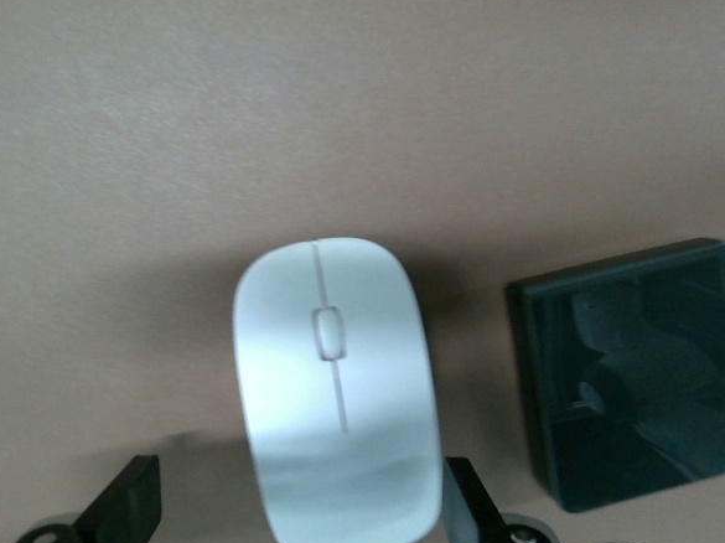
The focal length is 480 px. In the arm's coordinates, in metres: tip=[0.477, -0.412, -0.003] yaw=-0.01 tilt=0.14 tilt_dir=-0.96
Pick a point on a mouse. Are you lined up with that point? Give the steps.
Mouse: at (332, 361)
Going straight down, the gripper lands at: (302, 468)
Gap right in the picture ≈ 0.011 m
Gap up in the picture ≈ 0.042 m
Picture right, in the arm's axes = (cos(yaw), sin(yaw)) = (cos(-0.01), sin(-0.01)) = (1.000, -0.010)
Picture up, in the arm's axes = (-sin(yaw), cos(yaw)) = (0.010, 1.000)
Move = gap right × picture right + gap up × picture up = 0.011 × (1.000, -0.010) + 0.042 × (0.010, 1.000) = (0.011, 0.042) m
Target = tip + move = (0.477, -0.412) + (0.011, 0.042) = (0.488, -0.370) m
Distance to move = √(0.011² + 0.042²) = 0.043 m
Lined up (within 0.02 m)? 0.043 ≥ 0.02, so no
